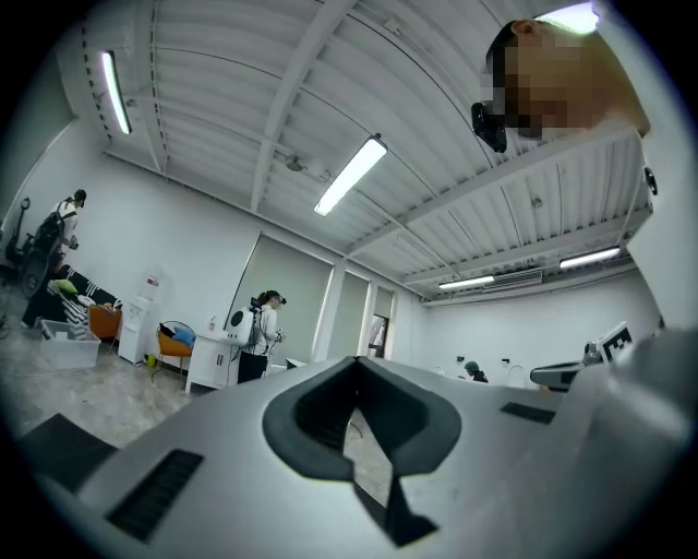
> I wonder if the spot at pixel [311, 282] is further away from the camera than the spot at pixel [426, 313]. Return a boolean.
false
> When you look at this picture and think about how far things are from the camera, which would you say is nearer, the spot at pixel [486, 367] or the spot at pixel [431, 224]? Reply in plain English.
Between the spot at pixel [486, 367] and the spot at pixel [431, 224], the one that comes first in depth is the spot at pixel [431, 224].
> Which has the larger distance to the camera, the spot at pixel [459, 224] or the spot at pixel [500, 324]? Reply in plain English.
In this photo, of the spot at pixel [459, 224] and the spot at pixel [500, 324], the more distant one is the spot at pixel [500, 324].
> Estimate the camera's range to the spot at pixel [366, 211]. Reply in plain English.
The depth of the spot at pixel [366, 211] is 2.26 meters.
